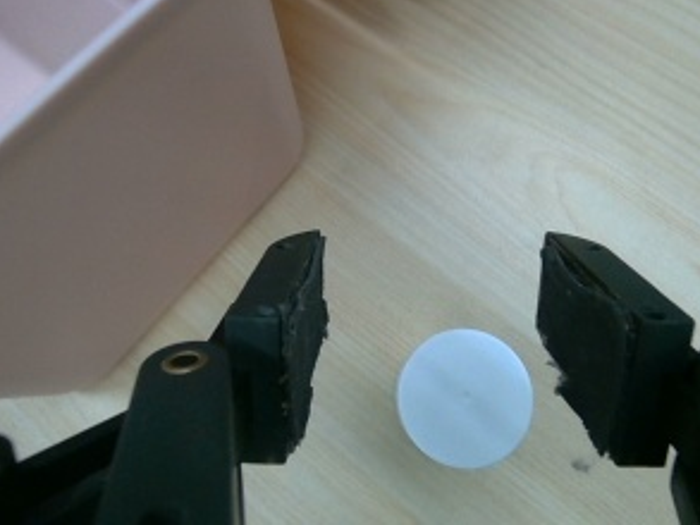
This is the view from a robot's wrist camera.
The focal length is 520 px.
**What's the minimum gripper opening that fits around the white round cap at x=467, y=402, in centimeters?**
About 3.9 cm, judging by the image.

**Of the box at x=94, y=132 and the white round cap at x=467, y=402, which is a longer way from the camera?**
I think the white round cap.

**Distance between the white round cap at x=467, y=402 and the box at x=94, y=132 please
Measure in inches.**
It's about 4.7 in.

